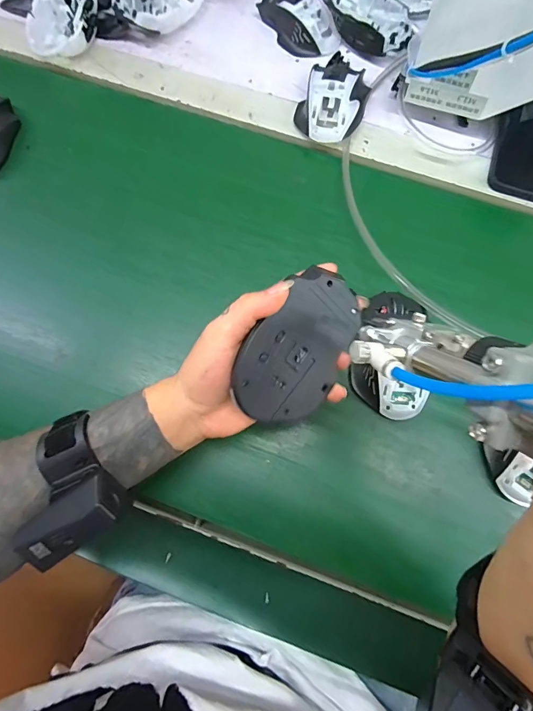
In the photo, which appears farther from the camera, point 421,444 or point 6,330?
point 6,330

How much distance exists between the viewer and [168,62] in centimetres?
46.7

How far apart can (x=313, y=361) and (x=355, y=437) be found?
0.121m

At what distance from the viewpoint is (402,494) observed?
0.352 meters

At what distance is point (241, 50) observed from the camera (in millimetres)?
470

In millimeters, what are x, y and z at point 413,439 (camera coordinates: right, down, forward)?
(133, 74, 357)

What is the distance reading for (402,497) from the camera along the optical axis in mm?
351

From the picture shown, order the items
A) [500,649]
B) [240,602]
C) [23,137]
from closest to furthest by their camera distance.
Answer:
[500,649], [240,602], [23,137]

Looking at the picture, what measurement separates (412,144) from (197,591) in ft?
1.628

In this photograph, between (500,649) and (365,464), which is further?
(365,464)

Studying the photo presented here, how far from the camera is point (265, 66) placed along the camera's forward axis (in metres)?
0.464

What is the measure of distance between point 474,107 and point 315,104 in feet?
0.548

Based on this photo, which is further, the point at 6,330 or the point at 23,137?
the point at 23,137

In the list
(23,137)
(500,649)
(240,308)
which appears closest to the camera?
(500,649)

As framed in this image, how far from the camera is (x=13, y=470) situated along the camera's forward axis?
0.926 feet

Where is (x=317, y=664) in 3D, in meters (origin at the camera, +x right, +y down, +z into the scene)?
(0.051, 0.299, 0.407)

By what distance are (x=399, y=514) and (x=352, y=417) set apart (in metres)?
0.090

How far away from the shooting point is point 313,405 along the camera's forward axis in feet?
0.952

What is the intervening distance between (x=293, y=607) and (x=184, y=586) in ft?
0.290

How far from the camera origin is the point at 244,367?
10.25 inches

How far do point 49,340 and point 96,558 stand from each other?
203mm

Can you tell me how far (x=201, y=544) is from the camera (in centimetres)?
34.0

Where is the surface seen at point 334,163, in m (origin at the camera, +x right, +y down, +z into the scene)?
(0.078, -0.219, 0.429)
